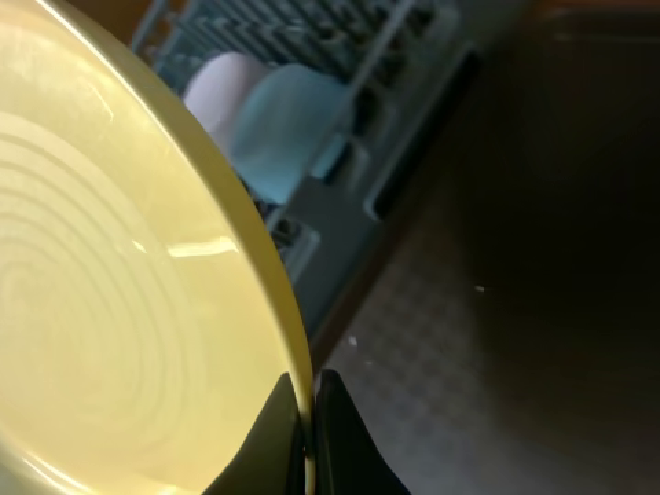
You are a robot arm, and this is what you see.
For this image, determine the depth of the surface at (267, 279). A rough figure will do.

around 8 cm

Going by depth from the camera, is the surface at (406, 469) the nearer one relative to the surface at (417, 113)?

yes

For the surface at (293, 358) and the surface at (501, 124), whose distance to the camera is larger?

the surface at (501, 124)

At what distance from the camera does the surface at (519, 428) appear? A rough figure will do.

around 26 cm

Tell me the distance from the viewpoint to the surface at (501, 421). A rough figure will do.

around 27 cm

Now find how far the surface at (501, 124) is from the surface at (406, 469). A rough figure will do.

around 25 cm

